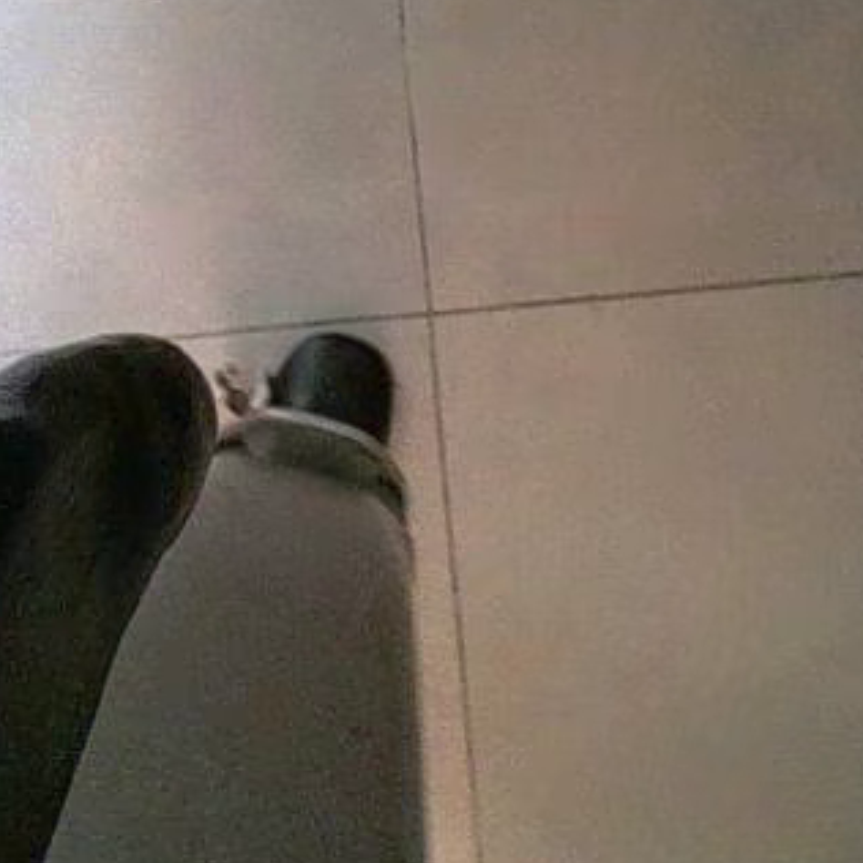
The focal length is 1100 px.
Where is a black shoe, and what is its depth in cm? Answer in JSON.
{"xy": [334, 375], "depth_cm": 59.1}
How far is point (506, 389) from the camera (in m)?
0.620
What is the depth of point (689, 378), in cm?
62.1
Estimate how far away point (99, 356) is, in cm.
9.4
